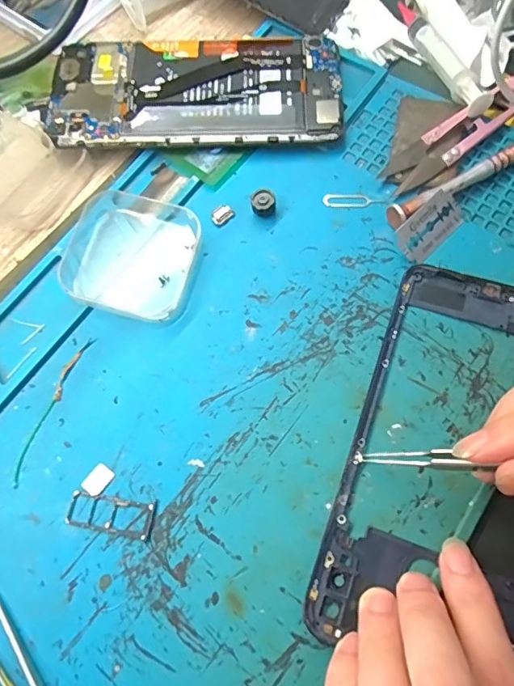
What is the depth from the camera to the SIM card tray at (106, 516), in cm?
21.3
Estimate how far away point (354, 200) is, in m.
0.26
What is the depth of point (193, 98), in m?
0.28
